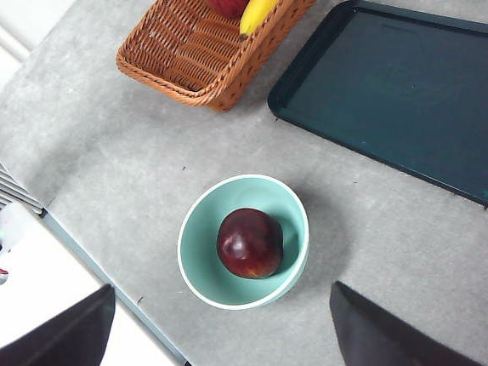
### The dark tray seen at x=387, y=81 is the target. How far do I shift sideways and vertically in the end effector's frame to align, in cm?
The in-plane displacement from the gripper axis to the dark tray seen at x=387, y=81 amounts to 16 centimeters right and 5 centimeters up.

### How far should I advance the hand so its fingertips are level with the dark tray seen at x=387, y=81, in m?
Estimated 0.29 meters.

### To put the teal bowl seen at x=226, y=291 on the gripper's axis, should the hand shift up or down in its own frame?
In the gripper frame, the vertical direction toward the teal bowl seen at x=226, y=291 is down.

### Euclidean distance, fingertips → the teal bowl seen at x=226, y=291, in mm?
Around 222 millimeters to the teal bowl seen at x=226, y=291.

